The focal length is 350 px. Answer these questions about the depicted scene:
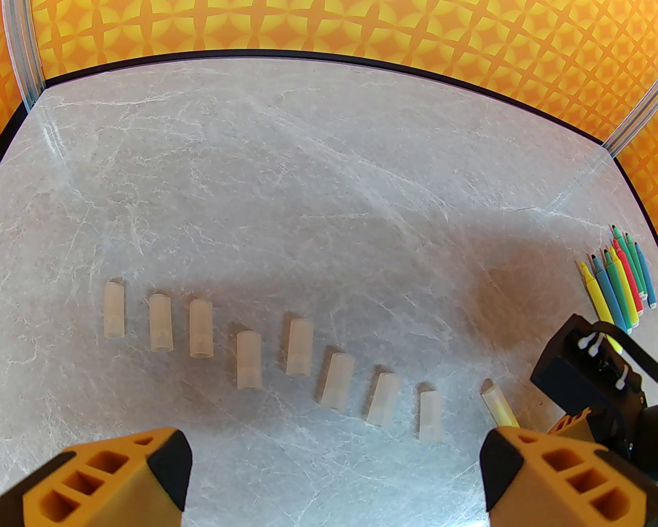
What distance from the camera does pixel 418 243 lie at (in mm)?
285

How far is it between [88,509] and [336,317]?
0.21m

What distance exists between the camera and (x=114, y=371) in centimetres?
19.0

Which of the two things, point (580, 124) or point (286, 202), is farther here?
point (580, 124)

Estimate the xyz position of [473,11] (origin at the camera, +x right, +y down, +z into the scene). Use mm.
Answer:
(213, -387, 345)

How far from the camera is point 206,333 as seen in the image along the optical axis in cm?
21.5

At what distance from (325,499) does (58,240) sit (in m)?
0.28

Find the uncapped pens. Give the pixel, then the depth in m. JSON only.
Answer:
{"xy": [619, 288], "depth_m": 0.321}

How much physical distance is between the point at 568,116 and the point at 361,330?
681 millimetres

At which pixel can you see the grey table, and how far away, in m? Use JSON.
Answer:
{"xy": [308, 155], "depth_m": 0.305}

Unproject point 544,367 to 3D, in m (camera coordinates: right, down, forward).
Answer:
(0.118, 0.049, 0.155)

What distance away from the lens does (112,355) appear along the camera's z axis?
0.19m

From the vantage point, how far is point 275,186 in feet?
0.92

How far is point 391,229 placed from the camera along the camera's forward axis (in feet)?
0.94

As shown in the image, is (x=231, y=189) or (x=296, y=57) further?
(x=296, y=57)

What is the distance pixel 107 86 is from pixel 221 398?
0.39 m

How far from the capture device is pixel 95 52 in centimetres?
31.3

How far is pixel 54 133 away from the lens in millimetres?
261

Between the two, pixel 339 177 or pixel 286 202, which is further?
pixel 339 177
